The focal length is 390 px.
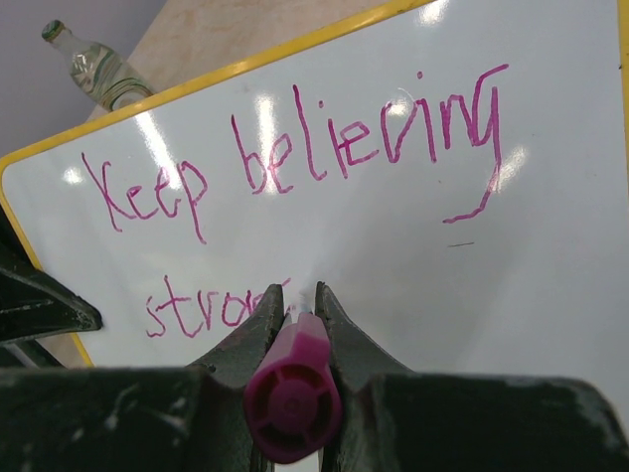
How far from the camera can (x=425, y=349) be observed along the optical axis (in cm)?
20.5

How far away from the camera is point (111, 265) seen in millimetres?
253

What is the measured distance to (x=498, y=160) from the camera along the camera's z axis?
16.5 centimetres

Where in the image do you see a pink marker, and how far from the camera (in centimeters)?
(292, 395), 6.8 centimeters

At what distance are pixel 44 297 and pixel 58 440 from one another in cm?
28.3

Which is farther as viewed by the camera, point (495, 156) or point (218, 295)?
point (218, 295)

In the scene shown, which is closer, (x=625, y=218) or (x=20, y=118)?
(x=625, y=218)

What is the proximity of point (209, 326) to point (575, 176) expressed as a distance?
0.697 ft

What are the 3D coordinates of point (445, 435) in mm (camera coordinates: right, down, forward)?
(13, 20, 38)

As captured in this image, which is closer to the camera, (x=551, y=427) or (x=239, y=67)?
(x=551, y=427)

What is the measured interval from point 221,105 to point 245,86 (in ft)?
0.054

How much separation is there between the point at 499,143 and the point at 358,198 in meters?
0.065

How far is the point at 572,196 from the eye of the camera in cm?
16.1

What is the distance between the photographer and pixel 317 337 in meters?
0.083

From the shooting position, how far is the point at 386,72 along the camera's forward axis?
6.53 inches

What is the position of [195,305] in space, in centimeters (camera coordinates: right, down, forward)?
(-7.5, 4.4, 24.4)

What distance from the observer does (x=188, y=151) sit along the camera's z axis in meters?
0.207

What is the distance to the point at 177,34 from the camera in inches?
25.97
